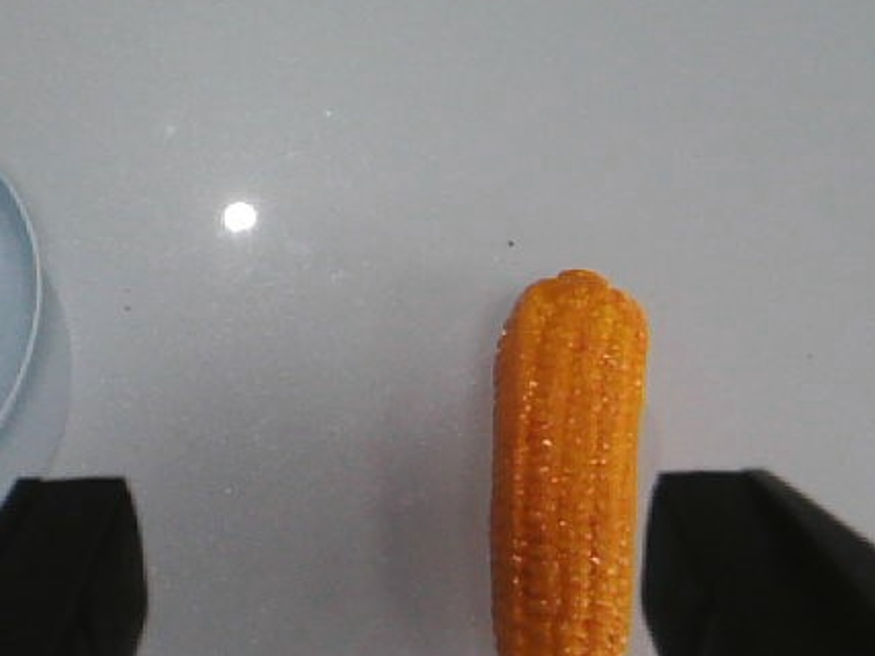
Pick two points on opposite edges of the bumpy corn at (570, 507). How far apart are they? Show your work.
Physical size: about 4.0 cm
Endpoints: (491, 503), (634, 511)
Size in the image = sqrt((634 - 491)^2 + (511 - 503)^2) = 143 px
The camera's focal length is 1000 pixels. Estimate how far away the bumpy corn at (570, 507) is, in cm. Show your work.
Depth = focal length * physical size / size in the image = 1000 * 4.0 / 143 = 28.0 cm
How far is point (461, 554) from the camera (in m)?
0.321
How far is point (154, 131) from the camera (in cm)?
39.9
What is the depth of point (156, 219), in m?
0.380
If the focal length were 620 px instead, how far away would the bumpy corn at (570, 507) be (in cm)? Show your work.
Depth = focal length * physical size / size in the image = 620 * 4.0 / 143 = 17.3 cm
